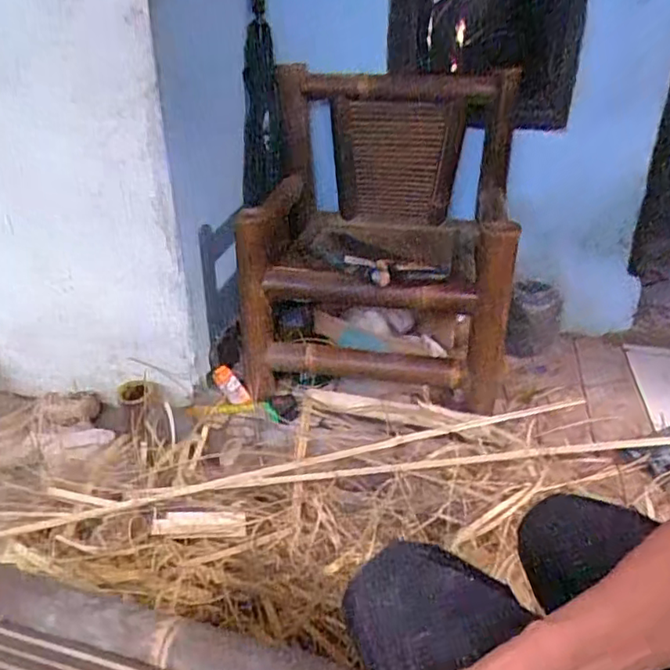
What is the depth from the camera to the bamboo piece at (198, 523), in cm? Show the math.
Edge pixels: (151, 524), (246, 524)
Actual size across the view ≈ 17.1 cm
Apparent size = 246 - 151 = 95 px
Focal length ≈ 600 px
Depth = focal length × actual size / apparent size = 600 × 17.1 / 95 = 108.0 cm
